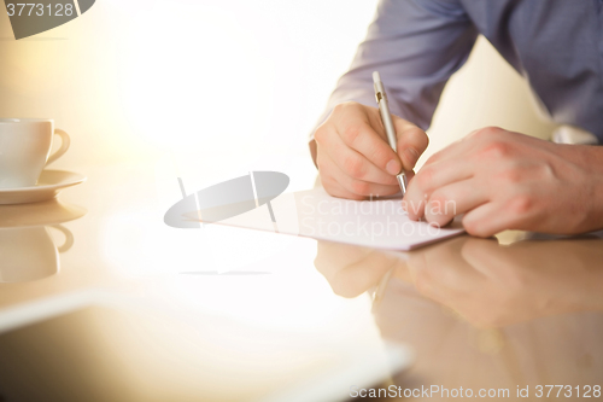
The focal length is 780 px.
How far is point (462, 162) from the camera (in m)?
0.710
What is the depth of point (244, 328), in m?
0.537
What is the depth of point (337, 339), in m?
0.525
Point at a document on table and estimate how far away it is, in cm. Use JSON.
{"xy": [341, 220], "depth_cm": 74.4}
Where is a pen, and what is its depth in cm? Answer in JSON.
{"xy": [387, 124], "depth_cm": 81.5}
